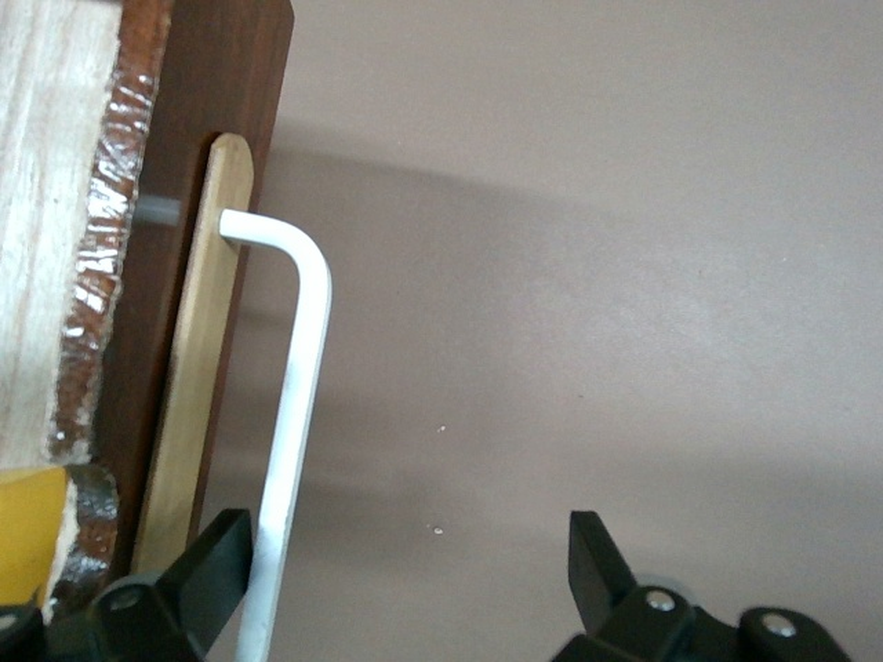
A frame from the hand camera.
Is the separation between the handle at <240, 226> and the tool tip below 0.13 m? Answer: Yep.
